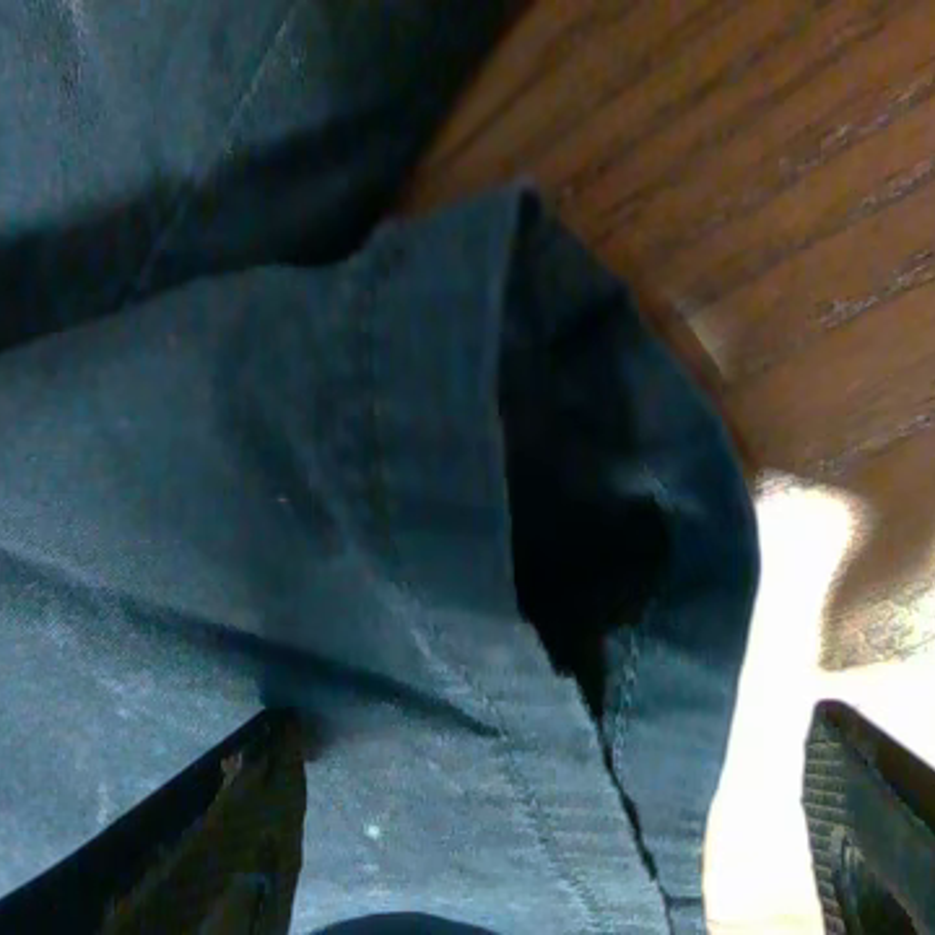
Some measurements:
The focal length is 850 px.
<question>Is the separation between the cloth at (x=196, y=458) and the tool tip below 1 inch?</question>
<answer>no</answer>
